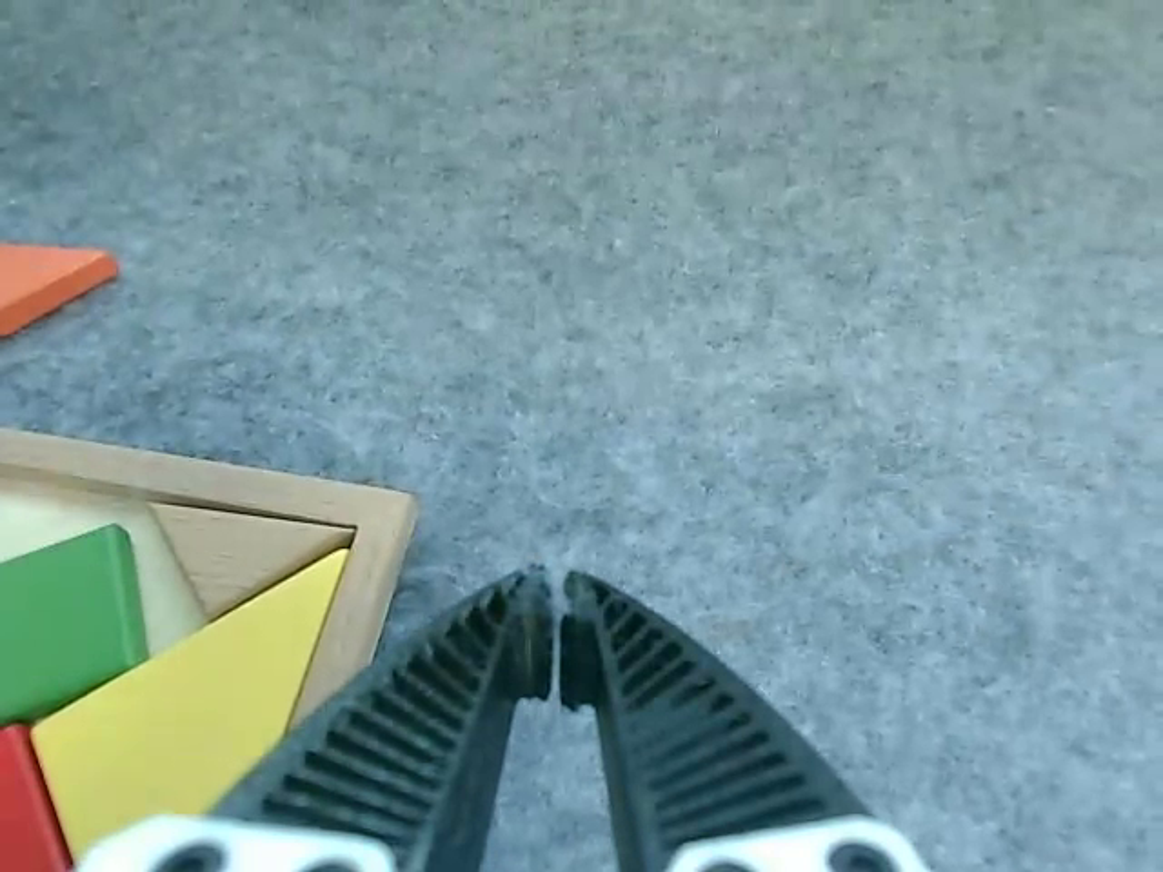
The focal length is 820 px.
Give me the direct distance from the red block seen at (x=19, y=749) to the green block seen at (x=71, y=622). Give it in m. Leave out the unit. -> 0.025
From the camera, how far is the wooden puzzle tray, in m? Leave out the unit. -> 0.177
